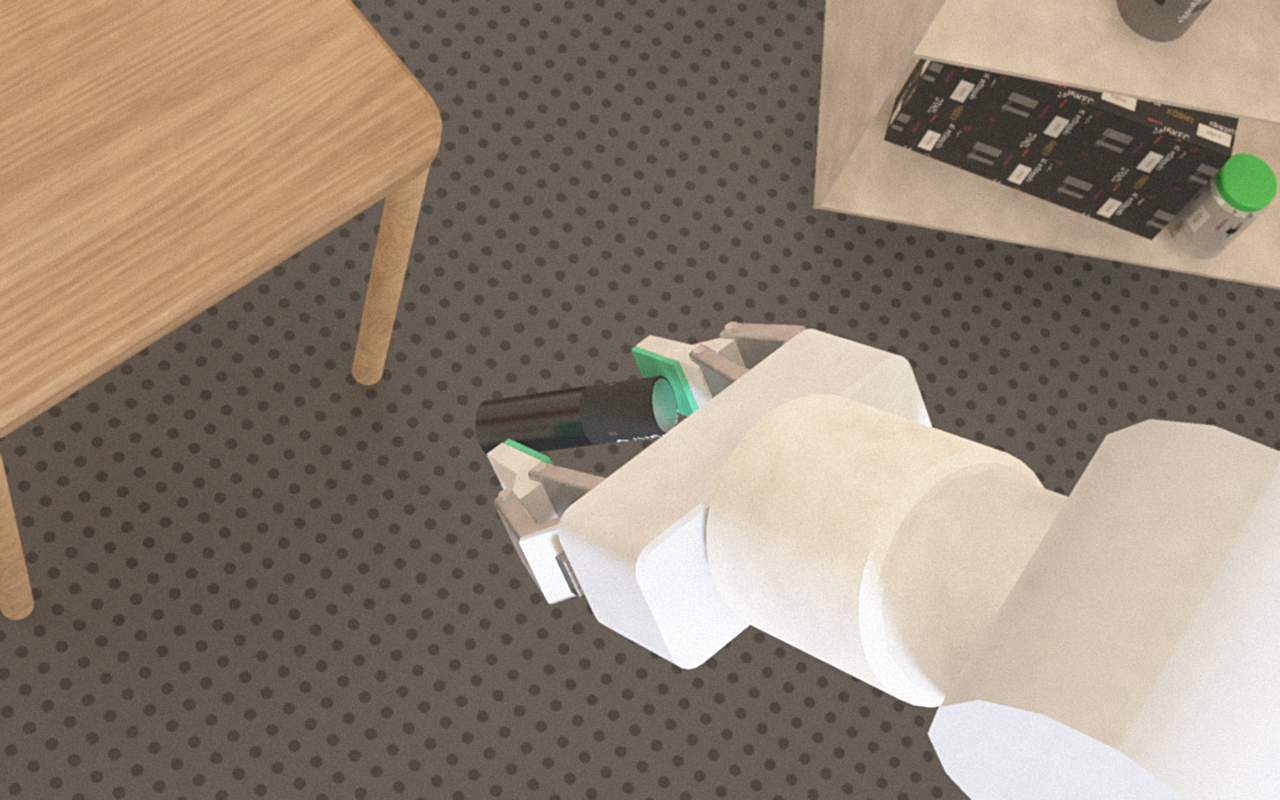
**How far is point (829, 421) from where the picture was taken (mm)? Answer in JSON.**
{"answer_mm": 606}

**What's the distance from my viewpoint to point (1092, 733) (mm)? Answer in JSON.**
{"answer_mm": 475}

**distance from camera to the battery at pixel (579, 415) (mm)? Answer in JSON.**
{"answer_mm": 726}

**does point (848, 498) exceed 790 mm in distance from the camera
Answer in JSON.**
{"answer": false}

**please estimate depth for point (943, 306)
Use mm. Answer in JSON.**
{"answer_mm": 2123}

**Along the viewing direction, how far away is point (1103, 305) (mm)? Answer in JSON.**
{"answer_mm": 2161}

